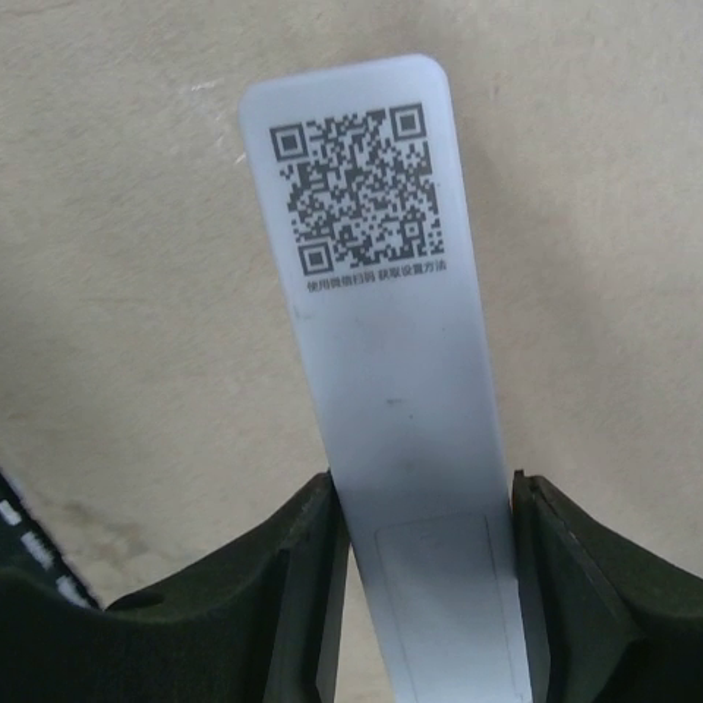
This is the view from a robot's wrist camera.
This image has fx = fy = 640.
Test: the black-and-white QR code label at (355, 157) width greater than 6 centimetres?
no
